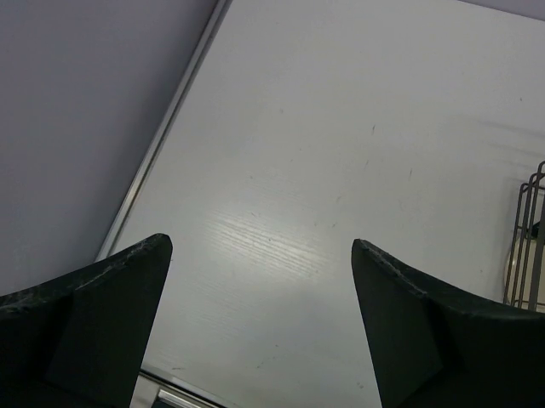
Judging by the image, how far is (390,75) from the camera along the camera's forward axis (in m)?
0.511

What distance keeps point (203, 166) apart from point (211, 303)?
201mm

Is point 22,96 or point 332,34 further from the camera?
point 332,34

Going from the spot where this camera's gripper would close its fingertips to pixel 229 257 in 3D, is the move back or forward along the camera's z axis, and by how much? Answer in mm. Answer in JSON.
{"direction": "forward", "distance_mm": 323}

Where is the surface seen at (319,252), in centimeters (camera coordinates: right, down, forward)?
(6.6, 6.6, 46.2)

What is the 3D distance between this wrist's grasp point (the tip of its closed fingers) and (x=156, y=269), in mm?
44

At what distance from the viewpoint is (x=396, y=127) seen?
0.488 m

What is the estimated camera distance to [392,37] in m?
0.526

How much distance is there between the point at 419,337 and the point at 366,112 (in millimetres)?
461

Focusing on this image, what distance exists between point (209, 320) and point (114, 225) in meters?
0.208

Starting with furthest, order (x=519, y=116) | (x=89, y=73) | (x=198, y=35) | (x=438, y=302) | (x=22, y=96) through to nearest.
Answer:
1. (x=198, y=35)
2. (x=519, y=116)
3. (x=89, y=73)
4. (x=22, y=96)
5. (x=438, y=302)

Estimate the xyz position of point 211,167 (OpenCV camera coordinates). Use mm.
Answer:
(-90, -56, 505)

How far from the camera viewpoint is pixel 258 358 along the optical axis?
43.9 centimetres

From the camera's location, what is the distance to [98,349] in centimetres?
9.2

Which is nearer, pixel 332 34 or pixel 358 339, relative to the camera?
pixel 358 339

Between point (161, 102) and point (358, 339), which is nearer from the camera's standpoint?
point (358, 339)

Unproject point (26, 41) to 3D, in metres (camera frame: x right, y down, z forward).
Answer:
(-0.240, -0.160, 0.327)

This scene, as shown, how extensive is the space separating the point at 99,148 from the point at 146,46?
6.38 inches

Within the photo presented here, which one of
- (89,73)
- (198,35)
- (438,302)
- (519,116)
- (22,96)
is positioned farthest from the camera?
(198,35)

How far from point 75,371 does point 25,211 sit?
0.392 meters

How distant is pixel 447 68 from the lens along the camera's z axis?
0.507 metres

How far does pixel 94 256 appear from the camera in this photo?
1.721 ft

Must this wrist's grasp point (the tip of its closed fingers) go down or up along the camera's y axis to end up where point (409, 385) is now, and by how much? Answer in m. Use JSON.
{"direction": "down", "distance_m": 0.030}

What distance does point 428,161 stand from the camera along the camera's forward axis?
47.6 centimetres

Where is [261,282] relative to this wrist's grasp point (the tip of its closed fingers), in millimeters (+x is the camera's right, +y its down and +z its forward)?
(-8, 90, 311)

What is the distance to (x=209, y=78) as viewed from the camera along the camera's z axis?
21.26 inches

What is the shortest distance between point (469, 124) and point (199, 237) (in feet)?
1.391
